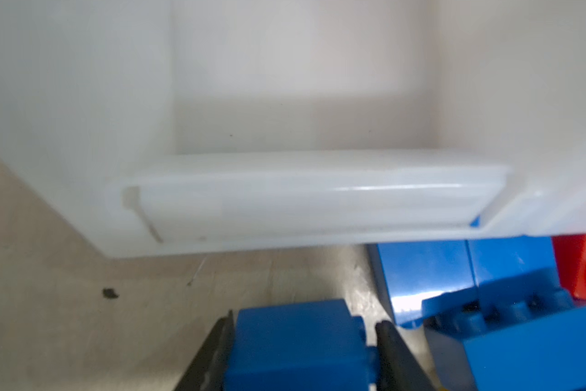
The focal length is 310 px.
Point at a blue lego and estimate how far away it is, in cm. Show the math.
Location: (298, 377)
Endpoints: (225, 373), (375, 373)
Size in pixels = 375 - 225 = 150 px
Physical size ≈ 3.7 cm
Distance = focal length · physical size / size in pixels = 310 · 3.7 / 150 = 7.6 cm
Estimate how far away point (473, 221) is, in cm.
9.1
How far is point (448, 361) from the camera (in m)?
0.108
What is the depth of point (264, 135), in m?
0.112
